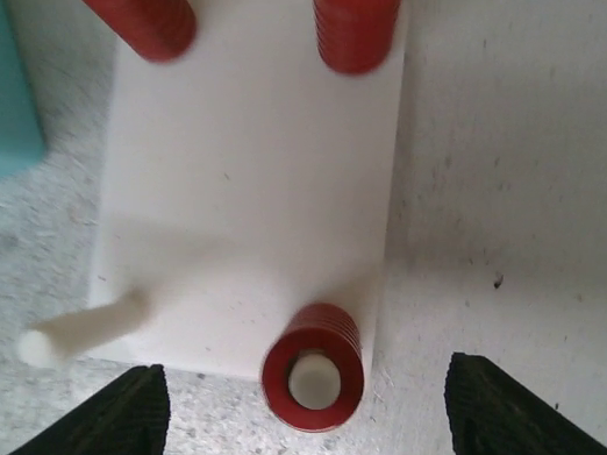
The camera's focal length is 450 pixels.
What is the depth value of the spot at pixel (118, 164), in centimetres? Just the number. 20.2
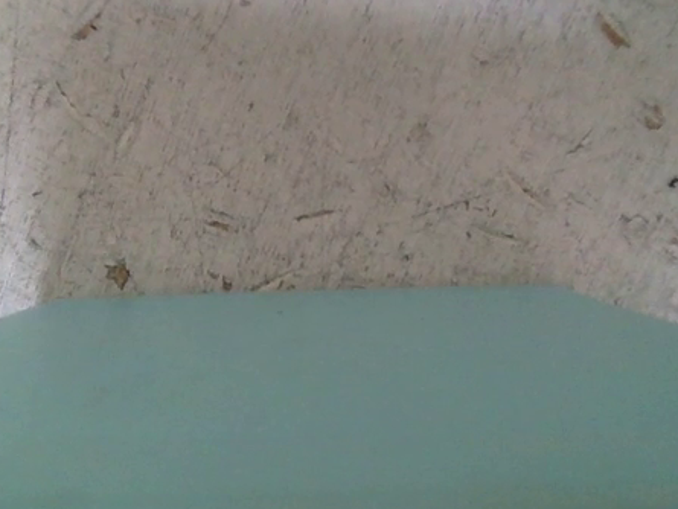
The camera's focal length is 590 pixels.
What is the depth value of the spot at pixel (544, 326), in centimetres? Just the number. 7.6
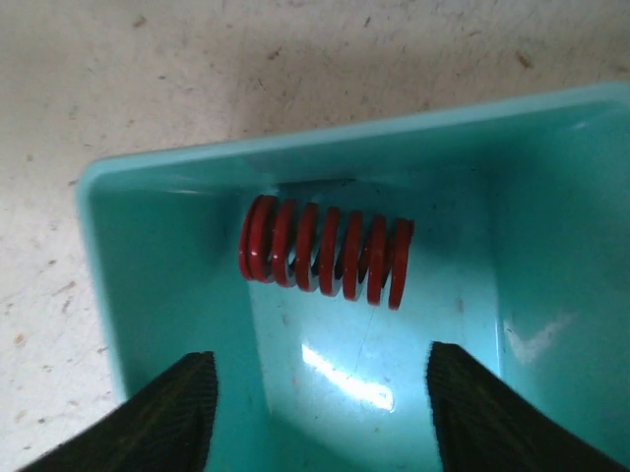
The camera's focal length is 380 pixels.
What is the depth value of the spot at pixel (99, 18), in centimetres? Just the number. 14.7
